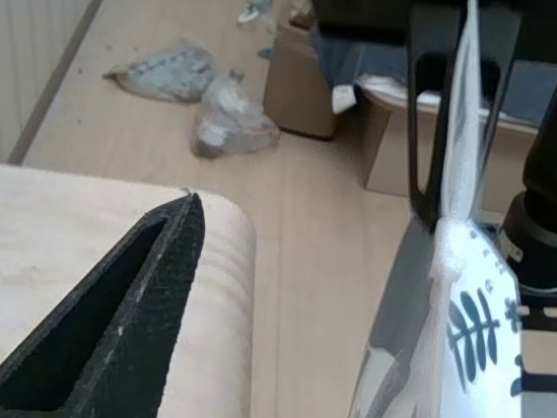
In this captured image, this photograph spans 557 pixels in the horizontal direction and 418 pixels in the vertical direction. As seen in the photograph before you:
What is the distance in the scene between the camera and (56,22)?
1.798m

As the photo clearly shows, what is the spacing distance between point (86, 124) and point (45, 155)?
15.4cm

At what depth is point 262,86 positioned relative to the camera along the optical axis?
77.90 inches

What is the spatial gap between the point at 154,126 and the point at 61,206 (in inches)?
53.53

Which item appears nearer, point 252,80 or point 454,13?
point 454,13

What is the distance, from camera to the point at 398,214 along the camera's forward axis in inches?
66.06

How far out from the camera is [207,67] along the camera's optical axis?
196.8cm

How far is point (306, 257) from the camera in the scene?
59.41 inches

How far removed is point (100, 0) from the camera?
217.2 cm

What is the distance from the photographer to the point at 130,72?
1895mm

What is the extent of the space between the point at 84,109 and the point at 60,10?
0.276 m

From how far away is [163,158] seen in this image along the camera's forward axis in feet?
5.443

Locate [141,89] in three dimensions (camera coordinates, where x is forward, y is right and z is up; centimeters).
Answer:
(185.1, -35.1, 31.6)

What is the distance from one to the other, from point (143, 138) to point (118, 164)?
0.123 m

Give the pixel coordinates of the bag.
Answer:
(447, 396)

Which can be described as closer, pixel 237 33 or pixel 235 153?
pixel 235 153

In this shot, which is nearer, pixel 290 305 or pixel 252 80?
pixel 290 305

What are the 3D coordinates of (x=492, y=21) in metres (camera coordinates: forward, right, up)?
(0.204, 0.068, 0.060)
